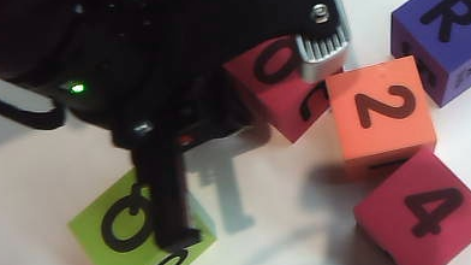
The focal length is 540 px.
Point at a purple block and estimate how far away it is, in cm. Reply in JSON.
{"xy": [458, 27], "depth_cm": 30.3}
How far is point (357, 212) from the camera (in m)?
0.279
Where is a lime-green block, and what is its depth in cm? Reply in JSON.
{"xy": [124, 252], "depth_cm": 29.2}
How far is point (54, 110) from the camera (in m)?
0.256
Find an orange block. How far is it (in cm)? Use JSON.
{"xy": [380, 107], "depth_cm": 29.5}
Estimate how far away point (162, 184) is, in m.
0.230
